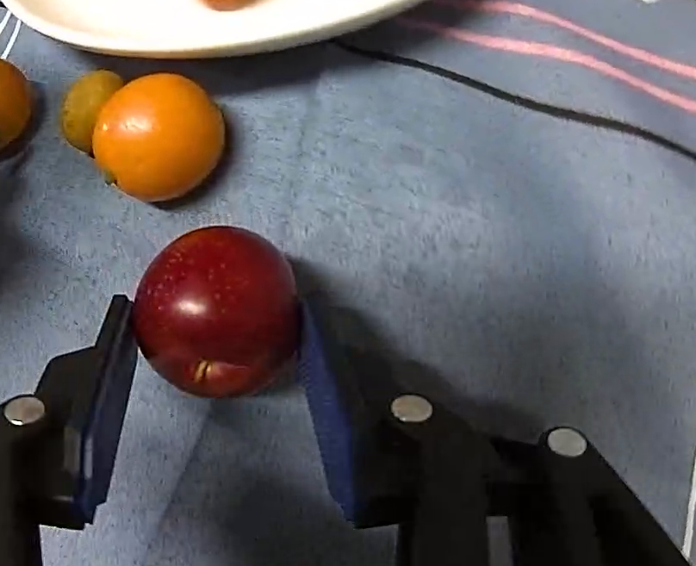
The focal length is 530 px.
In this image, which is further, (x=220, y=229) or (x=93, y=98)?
(x=93, y=98)

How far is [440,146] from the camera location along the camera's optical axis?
0.495 ft

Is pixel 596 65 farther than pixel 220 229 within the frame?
Yes

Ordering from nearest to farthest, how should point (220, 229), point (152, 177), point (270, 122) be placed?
1. point (220, 229)
2. point (152, 177)
3. point (270, 122)

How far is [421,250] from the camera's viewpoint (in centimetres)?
14.5

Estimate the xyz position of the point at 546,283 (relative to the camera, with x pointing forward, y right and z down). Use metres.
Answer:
(0.140, 0.055, 0.002)

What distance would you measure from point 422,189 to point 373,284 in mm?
30

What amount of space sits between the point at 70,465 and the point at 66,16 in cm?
16.9

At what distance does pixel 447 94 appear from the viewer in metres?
0.155

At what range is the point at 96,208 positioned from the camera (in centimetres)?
16.1

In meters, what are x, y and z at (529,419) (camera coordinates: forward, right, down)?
(0.133, 0.049, 0.037)

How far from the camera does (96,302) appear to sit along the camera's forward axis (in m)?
0.153

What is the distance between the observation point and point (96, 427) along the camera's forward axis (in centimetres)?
7.4

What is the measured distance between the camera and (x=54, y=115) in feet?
0.568

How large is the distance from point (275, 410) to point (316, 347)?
4.3 centimetres

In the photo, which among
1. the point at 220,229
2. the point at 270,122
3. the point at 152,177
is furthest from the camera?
the point at 270,122

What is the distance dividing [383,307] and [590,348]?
0.060m

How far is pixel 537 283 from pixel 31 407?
0.405 feet

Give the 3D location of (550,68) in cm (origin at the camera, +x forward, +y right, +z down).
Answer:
(15.4, 6.9, -6.4)

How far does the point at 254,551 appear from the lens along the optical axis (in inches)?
5.14

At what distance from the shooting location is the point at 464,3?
162 millimetres

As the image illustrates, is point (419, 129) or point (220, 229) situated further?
point (419, 129)

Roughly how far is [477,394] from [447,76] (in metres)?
0.096
